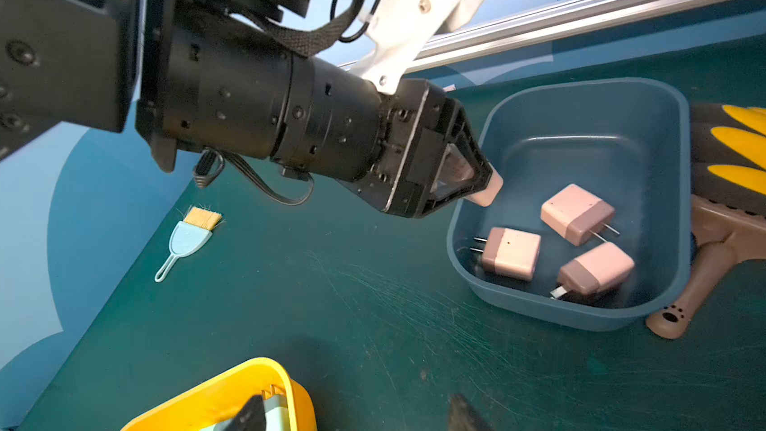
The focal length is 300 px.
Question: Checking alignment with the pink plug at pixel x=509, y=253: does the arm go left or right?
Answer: right

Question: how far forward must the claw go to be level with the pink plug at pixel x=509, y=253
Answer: approx. 21.0 centimetres

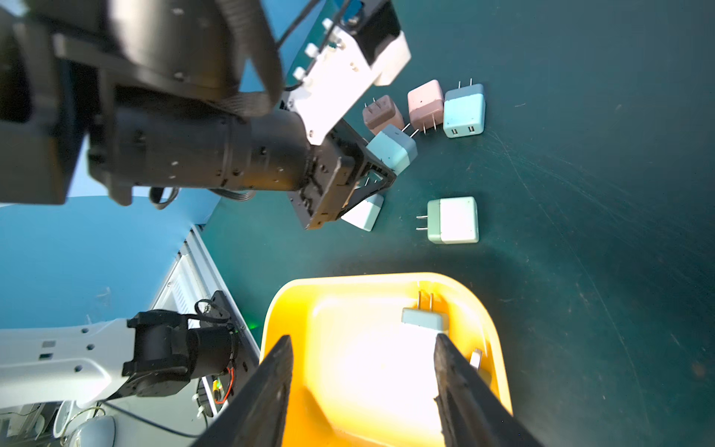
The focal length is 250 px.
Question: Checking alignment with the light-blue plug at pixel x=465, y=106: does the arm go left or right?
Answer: right

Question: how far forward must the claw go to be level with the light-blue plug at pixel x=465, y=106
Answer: approx. 23.5 centimetres

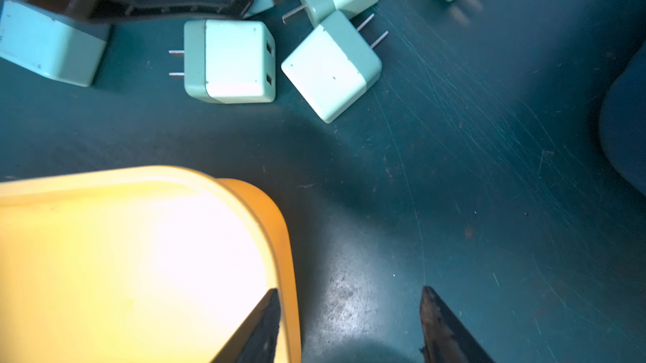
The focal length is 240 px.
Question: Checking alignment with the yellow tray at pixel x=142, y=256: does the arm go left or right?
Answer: left

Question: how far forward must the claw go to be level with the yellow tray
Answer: approx. 5.7 centimetres

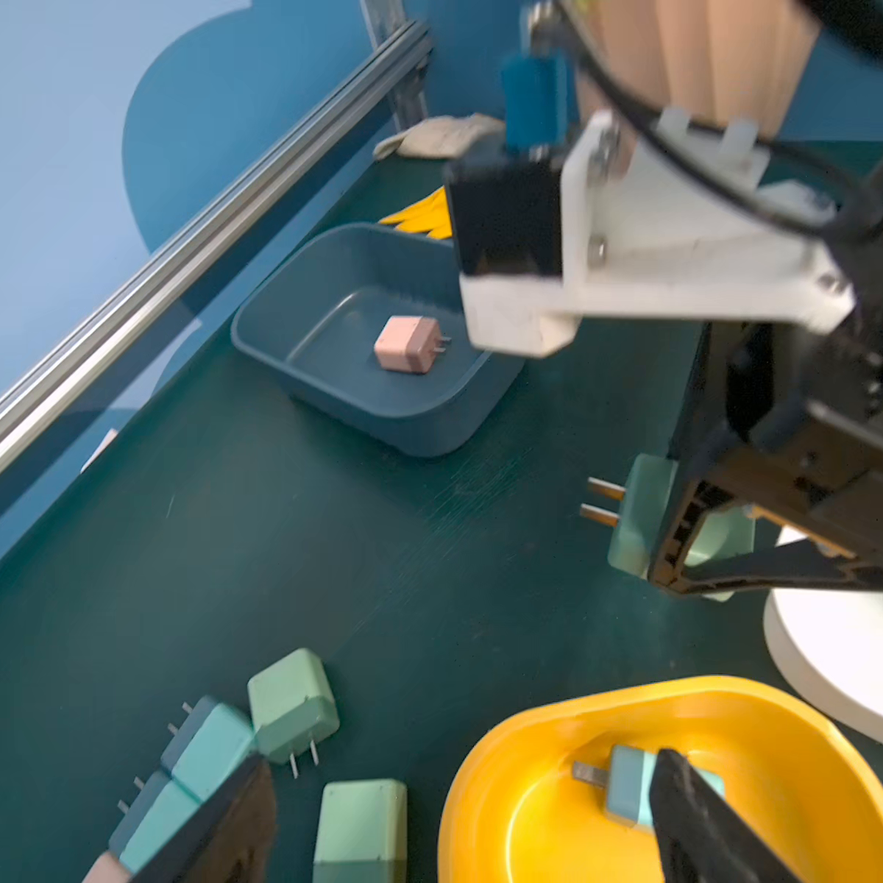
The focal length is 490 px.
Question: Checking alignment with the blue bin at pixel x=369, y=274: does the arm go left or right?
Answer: left

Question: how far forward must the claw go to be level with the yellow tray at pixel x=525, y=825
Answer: approx. 7.6 centimetres

